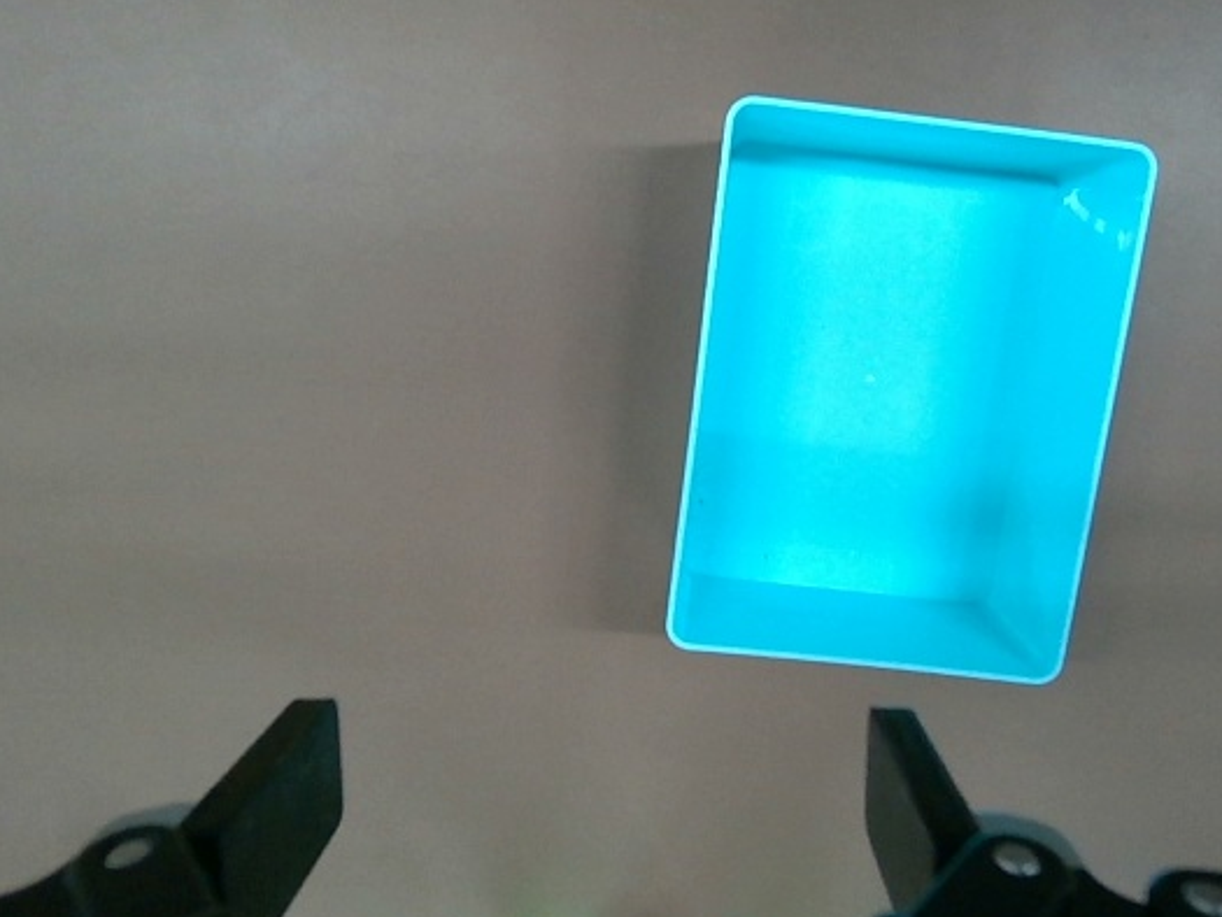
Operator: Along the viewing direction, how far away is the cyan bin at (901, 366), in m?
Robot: Close to 0.615 meters.
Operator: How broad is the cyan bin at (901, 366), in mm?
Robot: I'd say 258 millimeters.
